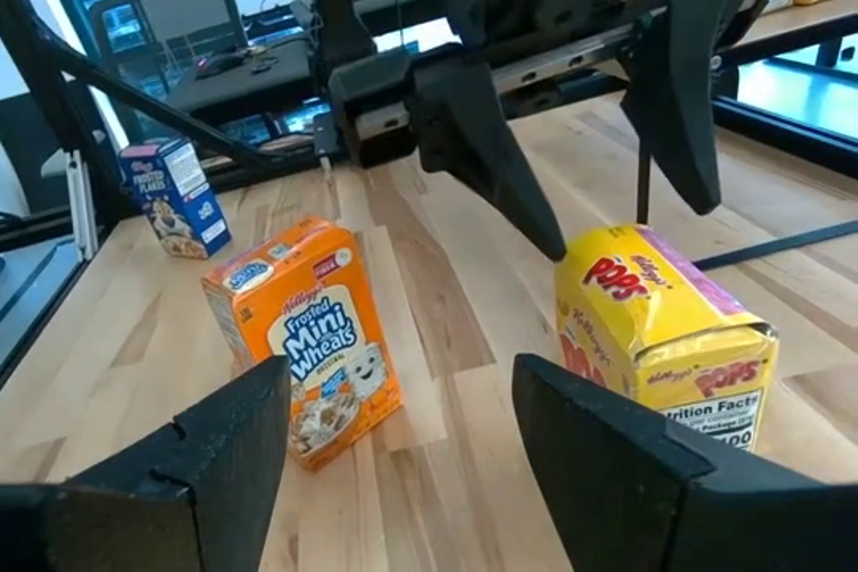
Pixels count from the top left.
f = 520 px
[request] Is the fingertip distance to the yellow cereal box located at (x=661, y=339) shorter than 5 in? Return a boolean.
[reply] true
